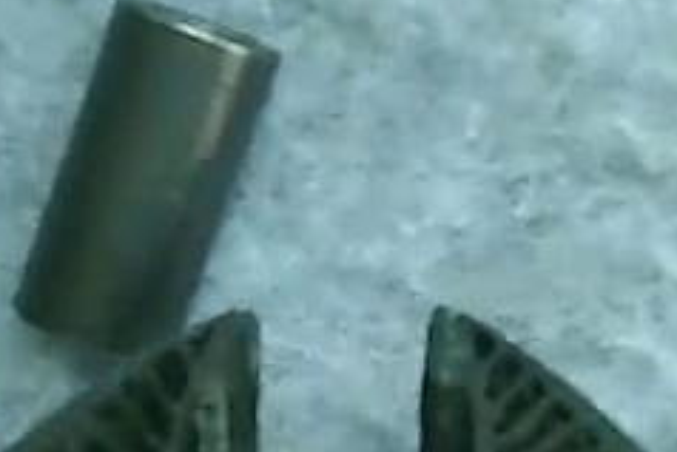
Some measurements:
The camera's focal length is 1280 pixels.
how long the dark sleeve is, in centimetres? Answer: 3.5 centimeters.
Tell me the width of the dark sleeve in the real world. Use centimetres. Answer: 1.7 centimeters.
